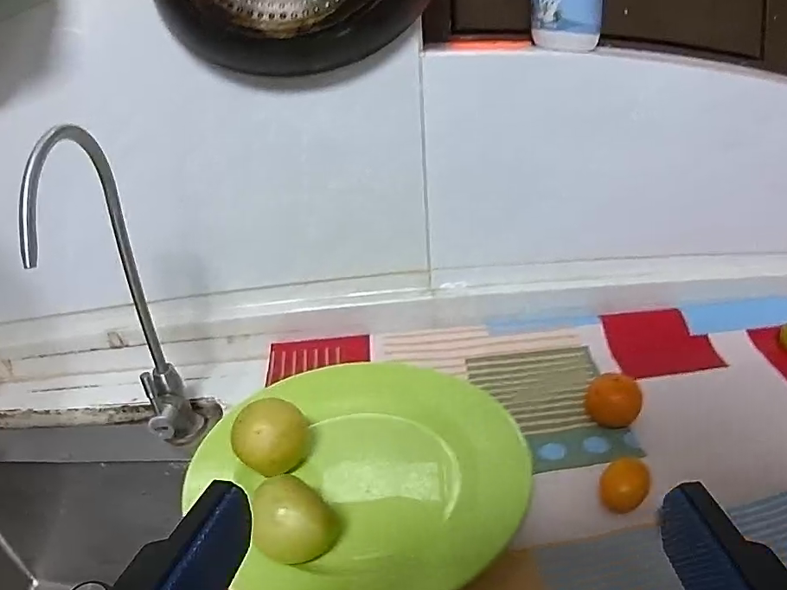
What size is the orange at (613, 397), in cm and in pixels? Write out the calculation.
Actual span ~ 3.8 cm
Opposite edges: (613, 373), (613, 427)
Span in pixels = 427 - 373 = 54 px
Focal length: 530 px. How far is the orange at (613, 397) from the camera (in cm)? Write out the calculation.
Distance from the camera = focal length * actual span / span in pixels = 530 * 3.8 / 54 = 37.3 cm
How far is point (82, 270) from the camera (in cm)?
40.4
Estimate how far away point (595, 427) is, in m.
0.37
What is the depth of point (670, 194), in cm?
44.9
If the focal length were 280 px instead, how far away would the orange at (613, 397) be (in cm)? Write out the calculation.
Distance from the camera = focal length * actual span / span in pixels = 280 * 3.8 / 54 = 19.7 cm
